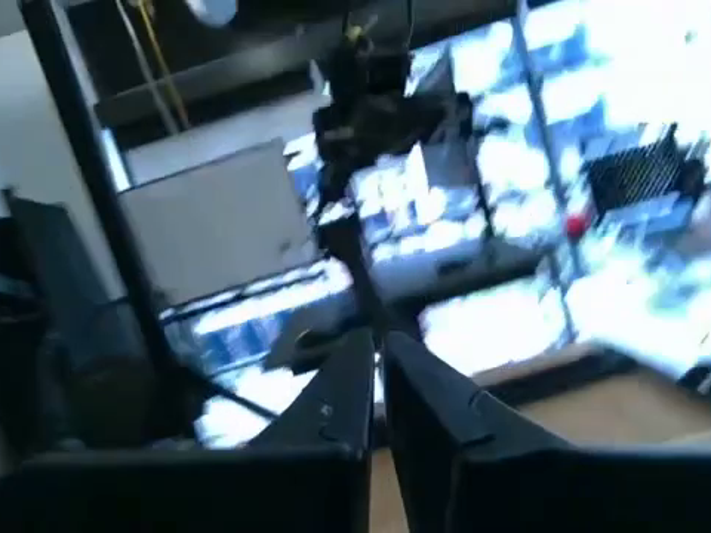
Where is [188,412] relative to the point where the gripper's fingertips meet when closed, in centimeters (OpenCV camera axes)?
(-28.8, 22.7, 68.8)

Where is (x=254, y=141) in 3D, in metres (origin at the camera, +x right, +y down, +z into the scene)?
(-0.784, -0.964, 3.670)

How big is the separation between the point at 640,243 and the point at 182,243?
129.46 inches

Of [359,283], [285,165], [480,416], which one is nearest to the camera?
[480,416]

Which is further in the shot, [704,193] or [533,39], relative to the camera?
[533,39]

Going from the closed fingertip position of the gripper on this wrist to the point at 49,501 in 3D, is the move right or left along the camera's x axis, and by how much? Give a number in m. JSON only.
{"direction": "left", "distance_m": 0.029}

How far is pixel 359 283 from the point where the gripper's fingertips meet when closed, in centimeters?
72.0

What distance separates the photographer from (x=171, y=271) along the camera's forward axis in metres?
3.544

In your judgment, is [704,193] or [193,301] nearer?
[704,193]

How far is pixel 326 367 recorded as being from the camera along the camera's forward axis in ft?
0.269

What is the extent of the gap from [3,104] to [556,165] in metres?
3.907

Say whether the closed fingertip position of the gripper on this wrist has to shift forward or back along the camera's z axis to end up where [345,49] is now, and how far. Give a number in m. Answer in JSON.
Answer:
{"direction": "forward", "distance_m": 0.434}

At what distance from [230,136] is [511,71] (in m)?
2.244

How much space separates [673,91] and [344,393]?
4597 millimetres

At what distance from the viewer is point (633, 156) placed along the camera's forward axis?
2.312 metres

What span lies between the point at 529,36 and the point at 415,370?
4262 millimetres

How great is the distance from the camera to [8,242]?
7.777ft

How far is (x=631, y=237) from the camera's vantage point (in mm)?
3447

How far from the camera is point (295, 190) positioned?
350.5 cm

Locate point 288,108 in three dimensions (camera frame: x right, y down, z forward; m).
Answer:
(-0.521, -1.213, 3.672)

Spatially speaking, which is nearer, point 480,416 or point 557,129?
point 480,416

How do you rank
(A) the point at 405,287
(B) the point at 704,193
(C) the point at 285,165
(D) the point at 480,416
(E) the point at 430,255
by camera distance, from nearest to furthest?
1. (D) the point at 480,416
2. (A) the point at 405,287
3. (E) the point at 430,255
4. (B) the point at 704,193
5. (C) the point at 285,165

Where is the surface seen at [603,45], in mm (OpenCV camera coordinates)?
(1903, -1704, 3729)

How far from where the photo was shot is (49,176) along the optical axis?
9.899 feet

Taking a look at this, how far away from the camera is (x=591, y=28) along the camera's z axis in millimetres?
3715

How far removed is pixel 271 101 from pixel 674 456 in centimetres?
390.4

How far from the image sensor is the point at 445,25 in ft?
12.127
